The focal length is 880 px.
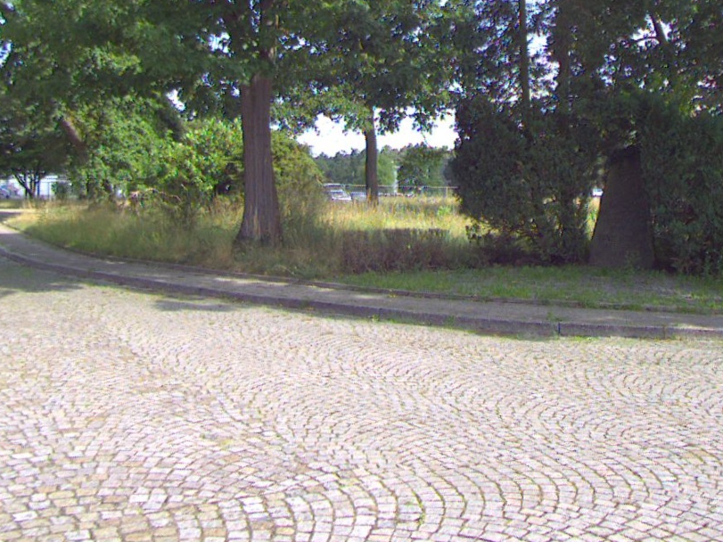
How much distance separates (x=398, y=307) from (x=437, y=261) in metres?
4.20

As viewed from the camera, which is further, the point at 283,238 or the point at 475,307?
the point at 283,238

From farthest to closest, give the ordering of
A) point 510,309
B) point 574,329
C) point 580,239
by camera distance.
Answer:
point 580,239, point 510,309, point 574,329

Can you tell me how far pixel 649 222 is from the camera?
1557 cm

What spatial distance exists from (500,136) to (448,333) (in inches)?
306

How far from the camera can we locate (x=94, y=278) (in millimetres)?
14104

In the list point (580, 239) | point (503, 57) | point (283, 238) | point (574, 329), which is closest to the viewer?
point (574, 329)

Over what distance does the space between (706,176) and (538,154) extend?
2.97m

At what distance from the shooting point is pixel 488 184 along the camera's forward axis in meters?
16.6

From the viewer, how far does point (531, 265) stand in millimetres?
14828

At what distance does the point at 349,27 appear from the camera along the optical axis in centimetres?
1521

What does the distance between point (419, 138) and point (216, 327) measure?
117ft

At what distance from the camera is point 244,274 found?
14383 millimetres

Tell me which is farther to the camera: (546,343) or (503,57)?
(503,57)

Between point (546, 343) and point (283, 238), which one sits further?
point (283, 238)

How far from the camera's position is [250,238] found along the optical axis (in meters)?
15.9

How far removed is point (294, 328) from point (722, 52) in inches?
372

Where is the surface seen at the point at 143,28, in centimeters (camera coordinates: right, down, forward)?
(-317, -340, 1250)

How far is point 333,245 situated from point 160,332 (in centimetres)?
643

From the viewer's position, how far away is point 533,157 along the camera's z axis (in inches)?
643

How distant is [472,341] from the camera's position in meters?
8.87

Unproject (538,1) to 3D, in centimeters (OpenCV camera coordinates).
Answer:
(335, -491, 1629)

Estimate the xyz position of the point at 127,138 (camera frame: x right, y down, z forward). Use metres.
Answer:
(-10.13, -5.50, 37.47)
